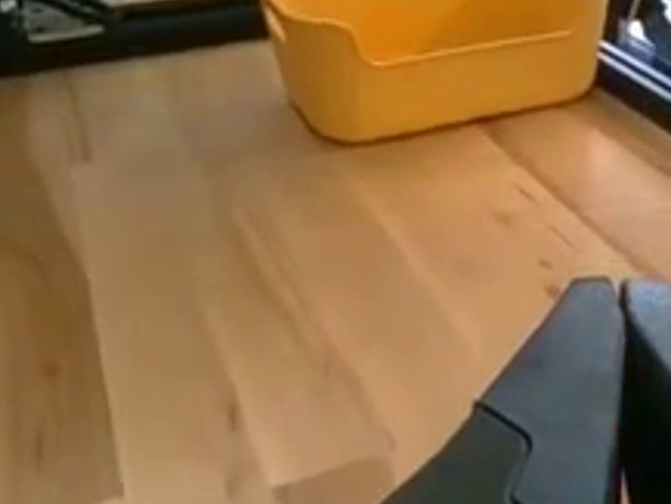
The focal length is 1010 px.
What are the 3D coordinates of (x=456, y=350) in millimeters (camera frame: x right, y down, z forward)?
(49, 39, 403)

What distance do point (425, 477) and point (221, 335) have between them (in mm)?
369

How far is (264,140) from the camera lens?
0.60 meters

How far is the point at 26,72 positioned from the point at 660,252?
476 millimetres

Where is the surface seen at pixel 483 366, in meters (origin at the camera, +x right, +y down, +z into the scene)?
(0.059, 0.044, 0.393)

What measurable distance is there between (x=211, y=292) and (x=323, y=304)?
0.168 feet

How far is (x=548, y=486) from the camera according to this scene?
0.206 feet

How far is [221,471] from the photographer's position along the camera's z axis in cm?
36.2

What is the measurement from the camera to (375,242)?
483 millimetres

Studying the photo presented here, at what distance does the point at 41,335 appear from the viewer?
447 mm

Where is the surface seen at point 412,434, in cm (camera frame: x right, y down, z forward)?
(2.9, 6.4, 36.3)

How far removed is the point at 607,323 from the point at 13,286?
0.43m

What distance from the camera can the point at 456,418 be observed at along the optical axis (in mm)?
368

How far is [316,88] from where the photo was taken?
567mm

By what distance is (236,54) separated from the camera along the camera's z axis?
0.74 metres

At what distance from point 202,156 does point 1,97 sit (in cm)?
18.7

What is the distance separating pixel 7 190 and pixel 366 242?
20.7 centimetres

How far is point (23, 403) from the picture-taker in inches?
16.09
